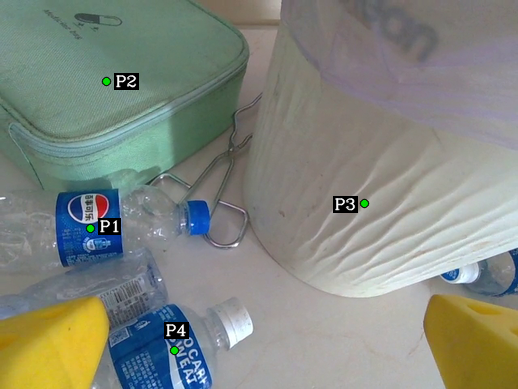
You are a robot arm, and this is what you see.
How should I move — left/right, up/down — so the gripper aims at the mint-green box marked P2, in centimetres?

12.4 centimeters to the left and 4.4 centimeters up

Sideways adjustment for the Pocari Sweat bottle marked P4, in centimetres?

5.3 centimeters to the left

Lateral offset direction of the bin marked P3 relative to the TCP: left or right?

right

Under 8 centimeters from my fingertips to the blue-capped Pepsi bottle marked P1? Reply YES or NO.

NO

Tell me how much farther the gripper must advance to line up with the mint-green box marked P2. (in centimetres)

19.5 centimeters

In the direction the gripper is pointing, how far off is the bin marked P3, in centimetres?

9.0 centimeters

